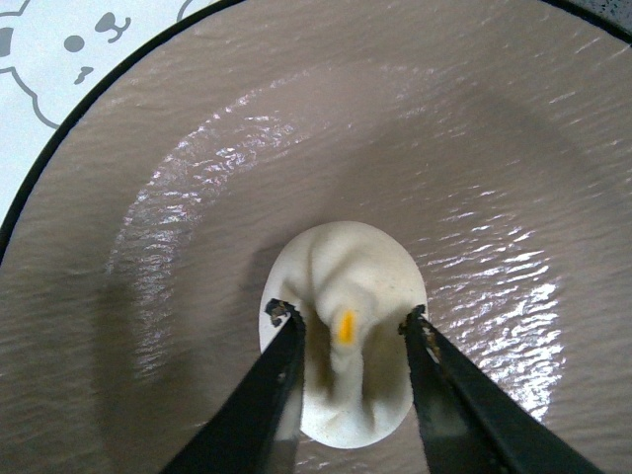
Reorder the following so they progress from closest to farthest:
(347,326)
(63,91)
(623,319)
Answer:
(347,326) → (623,319) → (63,91)

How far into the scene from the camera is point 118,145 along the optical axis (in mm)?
124

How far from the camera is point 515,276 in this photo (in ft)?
0.397

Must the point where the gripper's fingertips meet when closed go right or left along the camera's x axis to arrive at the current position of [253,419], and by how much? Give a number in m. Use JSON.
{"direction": "left", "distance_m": 0.019}

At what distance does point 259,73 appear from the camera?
12.9 centimetres

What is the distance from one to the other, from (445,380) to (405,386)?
23 mm

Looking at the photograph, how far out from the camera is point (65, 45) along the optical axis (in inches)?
7.49

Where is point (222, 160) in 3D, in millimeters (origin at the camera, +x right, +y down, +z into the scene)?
(-31, -28, 132)

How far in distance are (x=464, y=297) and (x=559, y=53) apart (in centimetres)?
7.9

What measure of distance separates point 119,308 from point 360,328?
77 millimetres

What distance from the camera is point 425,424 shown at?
8.3 centimetres

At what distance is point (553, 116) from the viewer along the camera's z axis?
0.121 meters

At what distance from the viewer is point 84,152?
0.397 ft

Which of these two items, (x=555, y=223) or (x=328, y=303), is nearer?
(x=328, y=303)

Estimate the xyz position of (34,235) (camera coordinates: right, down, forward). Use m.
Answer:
(-0.083, -0.002, 0.115)

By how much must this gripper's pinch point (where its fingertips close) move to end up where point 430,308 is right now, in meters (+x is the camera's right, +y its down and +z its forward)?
(0.026, -0.001, 0.019)

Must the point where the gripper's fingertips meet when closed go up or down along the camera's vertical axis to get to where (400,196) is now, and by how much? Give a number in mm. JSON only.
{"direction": "up", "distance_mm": 37}

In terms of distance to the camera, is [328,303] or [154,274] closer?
[328,303]

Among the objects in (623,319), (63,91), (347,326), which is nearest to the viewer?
(347,326)

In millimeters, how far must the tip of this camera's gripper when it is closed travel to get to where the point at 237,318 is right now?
41

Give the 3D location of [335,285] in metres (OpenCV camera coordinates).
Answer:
(0.005, 0.010, 0.095)

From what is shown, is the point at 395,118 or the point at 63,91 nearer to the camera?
the point at 395,118

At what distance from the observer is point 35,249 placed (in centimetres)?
11.5

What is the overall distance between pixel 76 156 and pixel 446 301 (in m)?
0.122

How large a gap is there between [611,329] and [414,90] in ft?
0.308

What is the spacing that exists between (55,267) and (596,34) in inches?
6.87

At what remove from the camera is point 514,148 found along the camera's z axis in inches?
4.93
